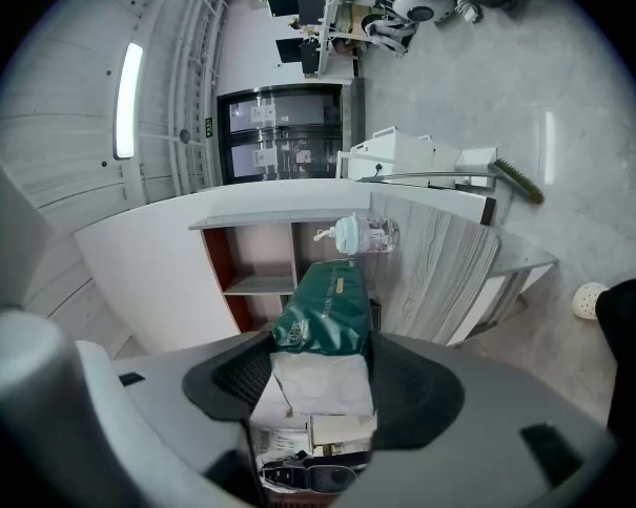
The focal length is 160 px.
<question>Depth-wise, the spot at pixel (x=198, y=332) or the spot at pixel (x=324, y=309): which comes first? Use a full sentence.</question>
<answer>Of the spot at pixel (x=198, y=332) and the spot at pixel (x=324, y=309), the shallower in depth is the spot at pixel (x=324, y=309).</answer>
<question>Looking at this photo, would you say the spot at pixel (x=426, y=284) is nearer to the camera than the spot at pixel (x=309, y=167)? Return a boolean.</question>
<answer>true</answer>
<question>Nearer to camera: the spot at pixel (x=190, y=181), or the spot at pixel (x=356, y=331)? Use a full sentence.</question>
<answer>Weighing the spot at pixel (x=190, y=181) against the spot at pixel (x=356, y=331) for camera distance, the nearer is the spot at pixel (x=356, y=331).</answer>
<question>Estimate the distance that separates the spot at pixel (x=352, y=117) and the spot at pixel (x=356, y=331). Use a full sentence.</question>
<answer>The spot at pixel (x=352, y=117) and the spot at pixel (x=356, y=331) are 132.0 in apart.</answer>
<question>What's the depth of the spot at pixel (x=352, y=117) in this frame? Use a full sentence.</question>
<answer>The spot at pixel (x=352, y=117) lies at roughly 89.3 in from the camera.</answer>
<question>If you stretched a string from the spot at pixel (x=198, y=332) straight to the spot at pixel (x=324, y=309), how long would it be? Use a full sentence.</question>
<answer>Measured in 3D, the distance from the spot at pixel (x=198, y=332) to the spot at pixel (x=324, y=309) is 44.0 in.</answer>
